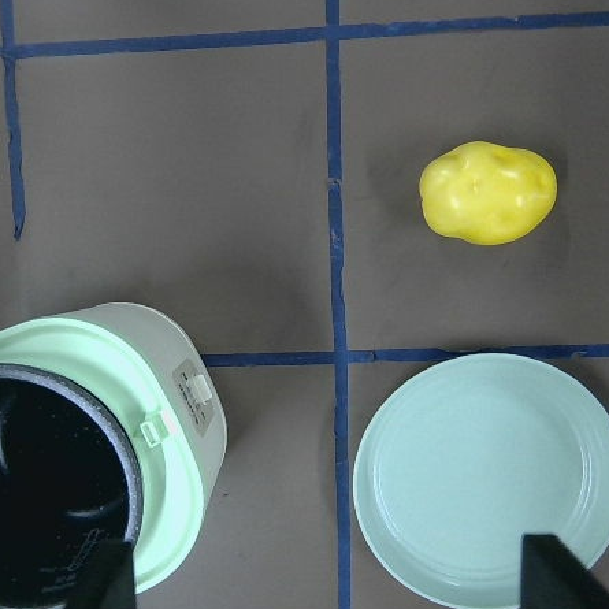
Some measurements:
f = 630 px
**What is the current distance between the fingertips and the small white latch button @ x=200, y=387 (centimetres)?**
26.8 cm

